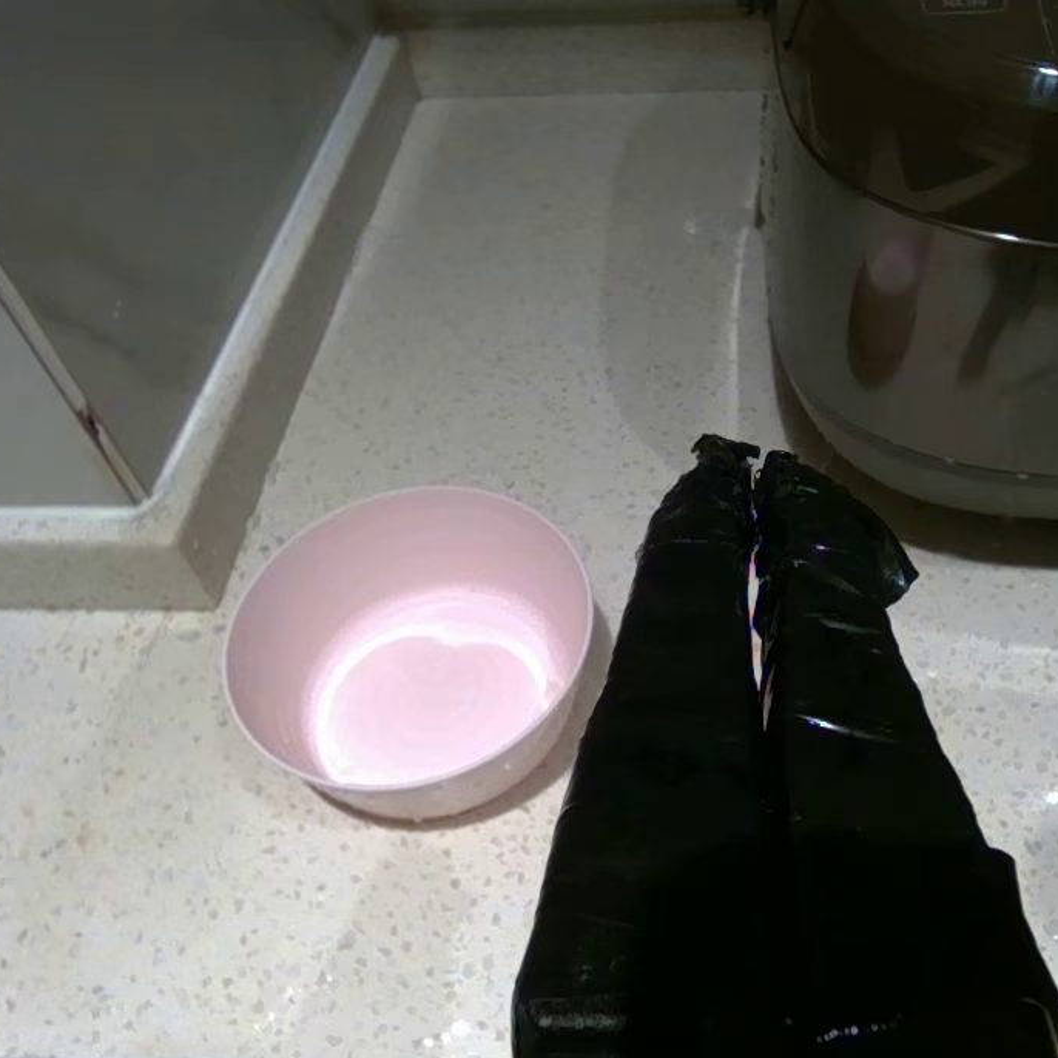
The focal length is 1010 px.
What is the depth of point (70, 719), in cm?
36.2
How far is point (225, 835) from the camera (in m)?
0.331
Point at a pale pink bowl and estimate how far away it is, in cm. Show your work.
Position in the image: (409, 637)
Edges: (248, 588), (569, 702)
Size in the image = √((569 - 248)² + (702 - 588)²) = 341 px
Actual size ≈ 11.6 cm
Depth = focal length × actual size / size in the image = 1010 × 11.6 / 341 = 34.4 cm
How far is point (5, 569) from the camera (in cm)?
37.2
